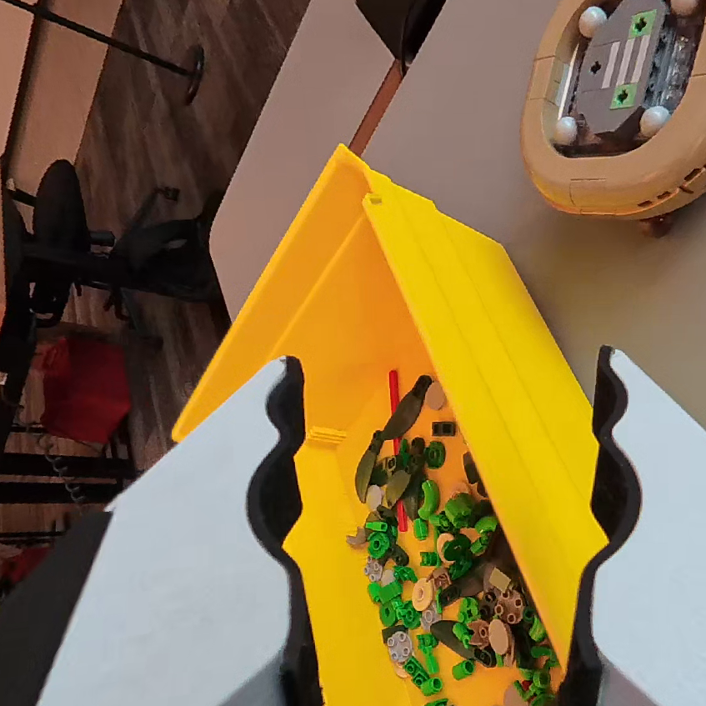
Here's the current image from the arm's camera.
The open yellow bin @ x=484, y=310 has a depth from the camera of 27.5 cm.
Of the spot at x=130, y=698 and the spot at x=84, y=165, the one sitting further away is the spot at x=84, y=165.
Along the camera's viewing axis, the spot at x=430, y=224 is 29.8 cm out.
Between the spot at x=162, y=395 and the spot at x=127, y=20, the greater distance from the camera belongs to the spot at x=127, y=20.
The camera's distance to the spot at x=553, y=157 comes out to 25.5 cm.
